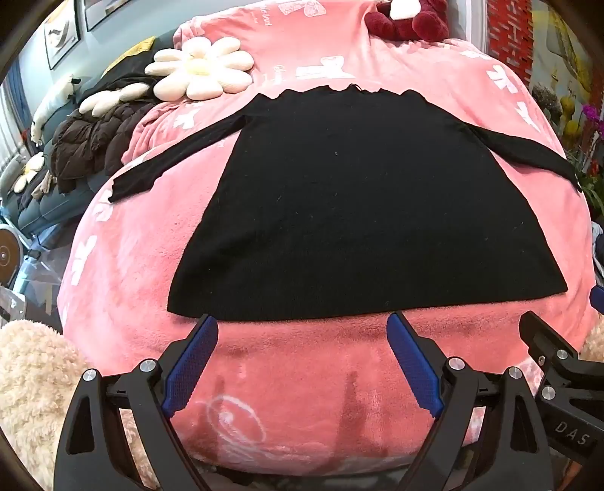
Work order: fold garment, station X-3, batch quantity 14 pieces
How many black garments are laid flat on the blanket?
There is one black garment laid flat on the blanket.
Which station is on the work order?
Station X-3
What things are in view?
In view are a black long-sleeved top, a pink blanket, flower-shaped cushions, a dark red plush item, a sofa, framed pictures and black gripper arms with blue pads.
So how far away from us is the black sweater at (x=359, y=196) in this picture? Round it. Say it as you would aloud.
twenty-two centimetres
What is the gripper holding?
Nothing; its jaws are empty.
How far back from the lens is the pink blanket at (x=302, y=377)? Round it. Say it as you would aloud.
fifteen centimetres
